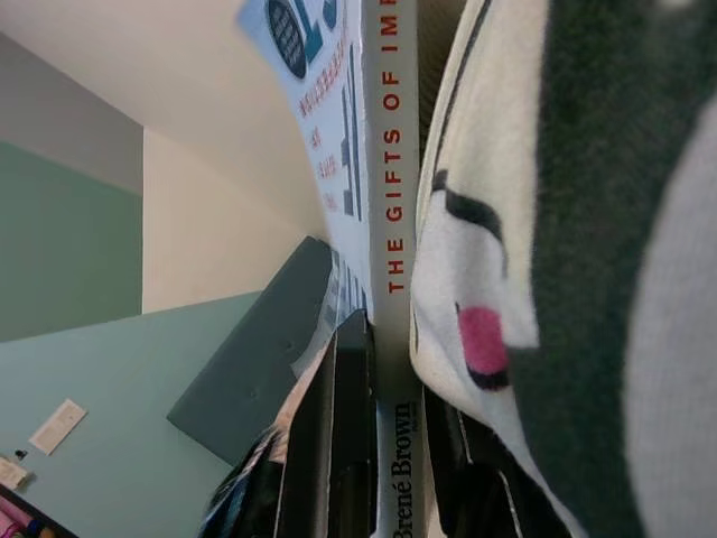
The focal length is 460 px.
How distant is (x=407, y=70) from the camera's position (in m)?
0.078

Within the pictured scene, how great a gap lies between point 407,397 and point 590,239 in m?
0.052

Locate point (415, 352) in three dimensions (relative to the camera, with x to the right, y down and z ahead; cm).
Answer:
(1.0, 1.6, 8.1)

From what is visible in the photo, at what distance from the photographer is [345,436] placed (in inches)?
2.66

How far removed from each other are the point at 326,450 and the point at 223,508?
0.018 m

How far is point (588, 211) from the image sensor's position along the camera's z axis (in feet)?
0.171

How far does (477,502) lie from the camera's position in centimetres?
6.2

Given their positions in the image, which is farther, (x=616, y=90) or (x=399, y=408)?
(x=399, y=408)

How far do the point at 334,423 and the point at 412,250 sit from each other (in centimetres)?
3.4

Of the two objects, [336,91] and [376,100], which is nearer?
[376,100]

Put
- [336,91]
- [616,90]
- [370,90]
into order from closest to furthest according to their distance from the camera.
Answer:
1. [616,90]
2. [370,90]
3. [336,91]

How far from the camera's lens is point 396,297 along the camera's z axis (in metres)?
0.088

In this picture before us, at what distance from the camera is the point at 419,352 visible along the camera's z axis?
0.255 ft

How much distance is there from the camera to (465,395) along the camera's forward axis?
6.5 cm

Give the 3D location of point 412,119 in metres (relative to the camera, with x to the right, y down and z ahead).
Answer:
(0.010, -0.025, 0.079)

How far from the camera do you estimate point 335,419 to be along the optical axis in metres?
0.070

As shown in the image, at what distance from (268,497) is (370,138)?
60 mm

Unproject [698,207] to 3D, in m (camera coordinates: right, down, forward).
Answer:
(0.034, -0.006, 0.046)

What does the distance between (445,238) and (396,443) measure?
5.1 cm

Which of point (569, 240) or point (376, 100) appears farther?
point (376, 100)

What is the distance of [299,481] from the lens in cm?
6.4

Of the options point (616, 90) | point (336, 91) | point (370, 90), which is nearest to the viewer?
point (616, 90)
